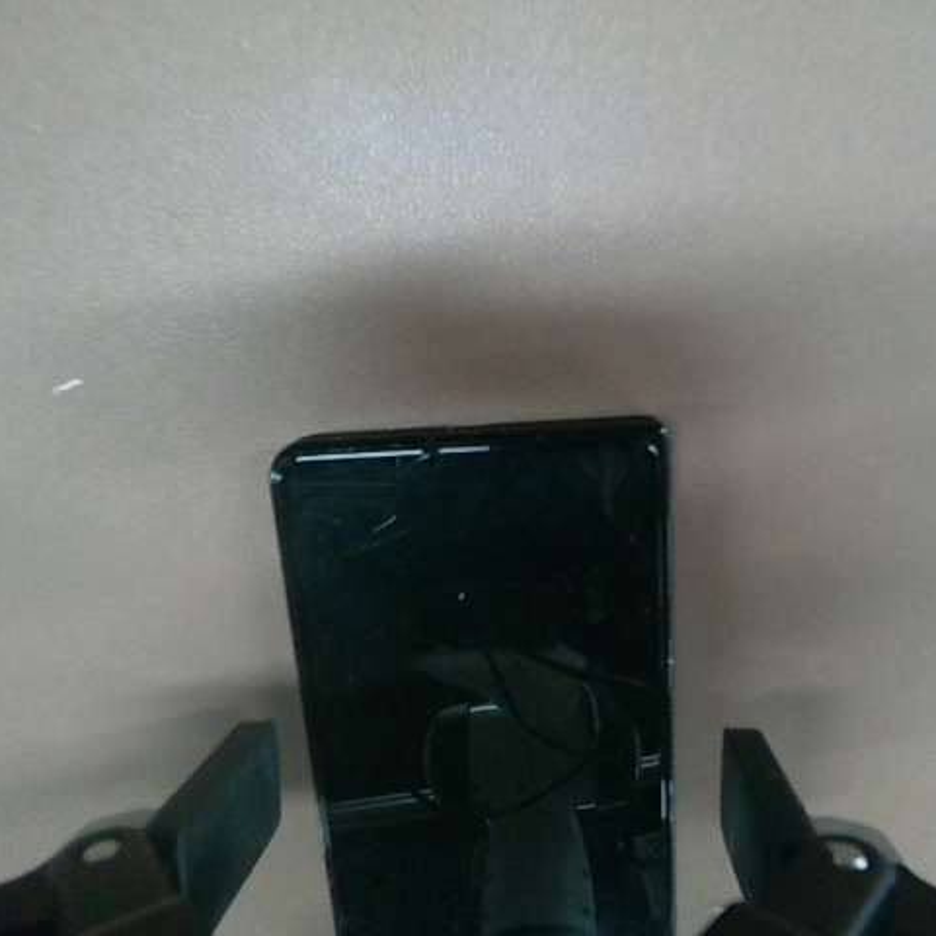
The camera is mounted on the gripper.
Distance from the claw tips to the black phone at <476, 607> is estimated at 4 cm.
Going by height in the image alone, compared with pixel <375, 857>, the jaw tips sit higher.
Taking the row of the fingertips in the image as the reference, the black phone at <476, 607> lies above it.
